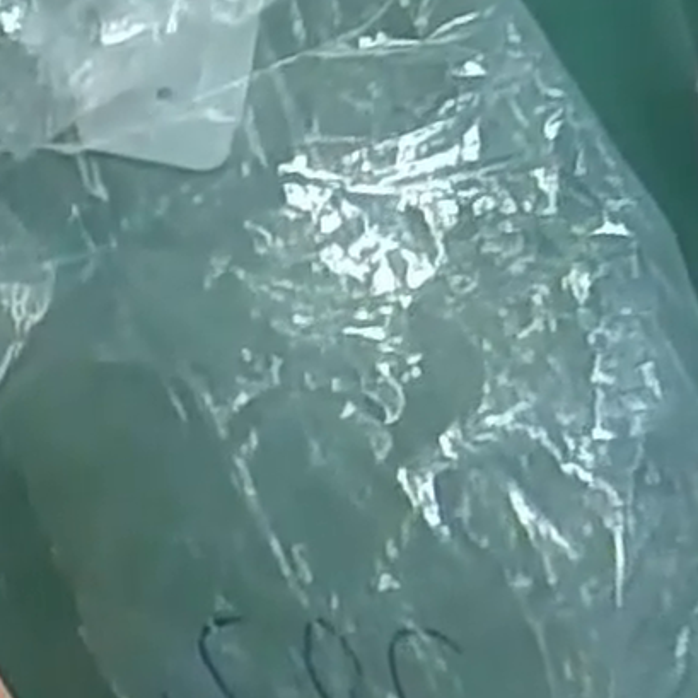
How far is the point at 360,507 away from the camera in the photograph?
1.016 ft

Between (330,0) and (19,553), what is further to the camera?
(330,0)

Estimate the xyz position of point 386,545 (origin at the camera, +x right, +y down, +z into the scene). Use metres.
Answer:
(0.008, 0.044, 0.307)

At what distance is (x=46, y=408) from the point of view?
1.093ft

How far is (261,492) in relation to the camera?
313 mm

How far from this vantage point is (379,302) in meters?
0.311

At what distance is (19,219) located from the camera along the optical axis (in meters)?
0.358

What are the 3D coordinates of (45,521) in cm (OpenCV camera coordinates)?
(-7.2, 4.1, 31.9)

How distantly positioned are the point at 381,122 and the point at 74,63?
3.51 inches

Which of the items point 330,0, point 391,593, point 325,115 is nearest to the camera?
point 391,593

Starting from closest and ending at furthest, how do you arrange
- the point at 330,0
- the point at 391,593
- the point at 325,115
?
the point at 391,593
the point at 325,115
the point at 330,0

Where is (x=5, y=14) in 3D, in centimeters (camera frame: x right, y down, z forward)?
(-9.2, -9.0, 35.2)

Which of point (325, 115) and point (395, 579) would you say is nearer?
point (395, 579)

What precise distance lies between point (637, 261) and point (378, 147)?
0.067 meters

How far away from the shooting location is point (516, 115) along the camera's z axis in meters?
0.341

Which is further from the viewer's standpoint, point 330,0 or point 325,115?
point 330,0

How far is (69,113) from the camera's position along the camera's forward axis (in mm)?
364

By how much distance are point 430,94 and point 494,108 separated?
0.053ft

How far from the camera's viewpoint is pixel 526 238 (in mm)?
322

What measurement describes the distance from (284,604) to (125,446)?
56 millimetres

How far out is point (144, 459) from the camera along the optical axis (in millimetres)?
322

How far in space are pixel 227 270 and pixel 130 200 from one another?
70 millimetres
